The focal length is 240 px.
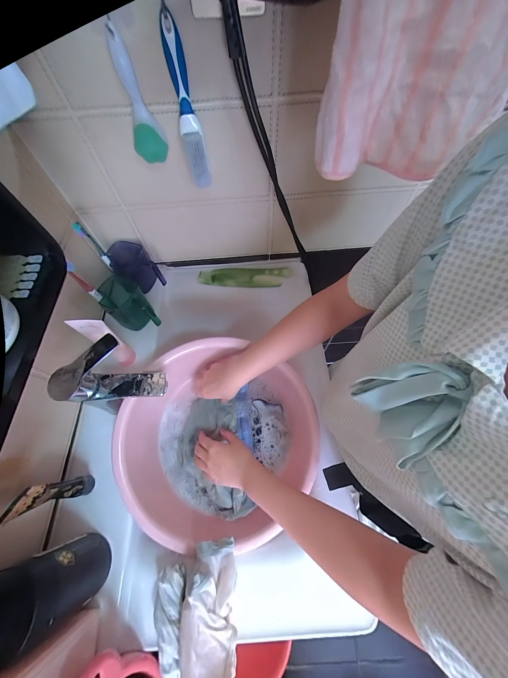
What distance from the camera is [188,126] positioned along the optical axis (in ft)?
1.205

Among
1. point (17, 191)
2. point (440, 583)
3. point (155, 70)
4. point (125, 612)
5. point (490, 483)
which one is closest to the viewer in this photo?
point (490, 483)

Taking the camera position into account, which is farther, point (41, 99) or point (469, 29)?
point (41, 99)

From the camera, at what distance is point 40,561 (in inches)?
11.35

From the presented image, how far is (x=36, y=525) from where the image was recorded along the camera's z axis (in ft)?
1.112

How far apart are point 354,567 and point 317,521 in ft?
0.187

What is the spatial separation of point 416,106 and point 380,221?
1.257ft

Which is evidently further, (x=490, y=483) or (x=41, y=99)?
(x=41, y=99)

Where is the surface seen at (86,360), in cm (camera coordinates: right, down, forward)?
(-24.7, 3.2, 35.6)

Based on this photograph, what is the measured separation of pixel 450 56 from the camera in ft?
0.623

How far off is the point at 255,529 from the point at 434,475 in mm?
340

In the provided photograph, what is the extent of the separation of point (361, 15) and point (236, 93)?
23.2 cm

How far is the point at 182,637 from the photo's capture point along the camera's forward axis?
1.007 feet

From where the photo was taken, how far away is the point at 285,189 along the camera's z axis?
0.481 m

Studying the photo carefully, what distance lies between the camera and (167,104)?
36.4 cm

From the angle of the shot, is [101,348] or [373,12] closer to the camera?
[373,12]

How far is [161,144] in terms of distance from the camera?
38.4 centimetres

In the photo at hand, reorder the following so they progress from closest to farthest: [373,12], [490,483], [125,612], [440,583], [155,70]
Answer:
[490,483] → [373,12] → [440,583] → [155,70] → [125,612]

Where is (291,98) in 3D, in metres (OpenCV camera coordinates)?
(0.056, -0.358, 0.359)

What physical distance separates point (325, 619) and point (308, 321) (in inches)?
17.34

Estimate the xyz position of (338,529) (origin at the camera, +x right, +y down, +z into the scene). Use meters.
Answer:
(0.105, 0.238, 0.302)

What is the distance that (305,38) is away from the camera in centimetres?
29.8

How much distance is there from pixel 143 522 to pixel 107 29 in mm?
668
